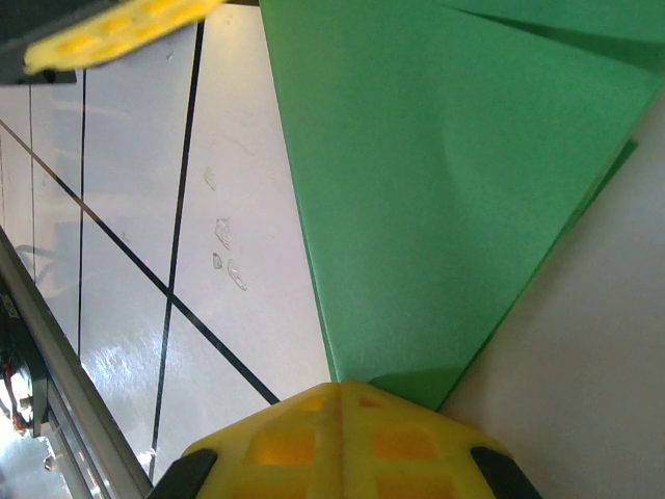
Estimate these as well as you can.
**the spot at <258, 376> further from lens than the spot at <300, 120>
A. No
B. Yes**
B

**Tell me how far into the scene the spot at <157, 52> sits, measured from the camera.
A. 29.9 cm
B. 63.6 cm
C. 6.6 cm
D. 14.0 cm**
D

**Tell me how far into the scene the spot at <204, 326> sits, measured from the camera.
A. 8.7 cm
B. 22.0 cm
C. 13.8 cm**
C

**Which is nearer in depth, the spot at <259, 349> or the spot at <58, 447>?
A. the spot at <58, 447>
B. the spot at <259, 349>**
B

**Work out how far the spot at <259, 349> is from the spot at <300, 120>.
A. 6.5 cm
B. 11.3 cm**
A

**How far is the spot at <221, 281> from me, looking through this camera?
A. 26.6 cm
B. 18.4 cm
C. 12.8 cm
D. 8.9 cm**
C

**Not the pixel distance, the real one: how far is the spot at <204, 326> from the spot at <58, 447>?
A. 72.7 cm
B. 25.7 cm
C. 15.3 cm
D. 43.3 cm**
B

